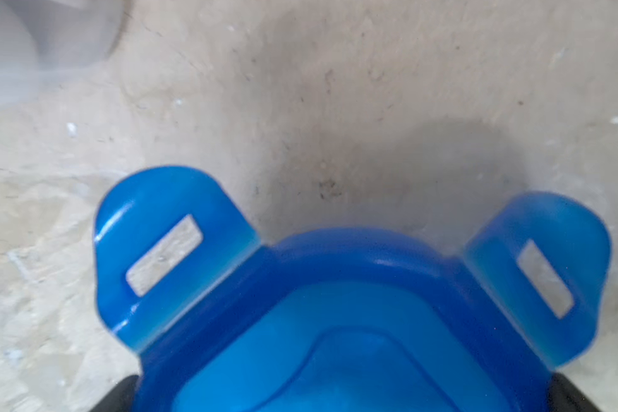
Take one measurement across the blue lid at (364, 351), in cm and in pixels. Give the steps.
Physical size ~ 8.8 cm
Endpoints: (135, 351), (581, 351)
Apparent size = 581 - 135 = 446 px
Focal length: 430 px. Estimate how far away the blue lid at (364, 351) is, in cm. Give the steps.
Depth = focal length * physical size / apparent size = 430 * 8.8 / 446 = 8.5 cm
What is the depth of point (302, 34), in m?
0.116
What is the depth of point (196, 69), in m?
0.123
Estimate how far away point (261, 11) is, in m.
0.117
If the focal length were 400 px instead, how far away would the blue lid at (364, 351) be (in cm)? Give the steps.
Depth = focal length * physical size / apparent size = 400 * 8.8 / 446 = 7.9 cm
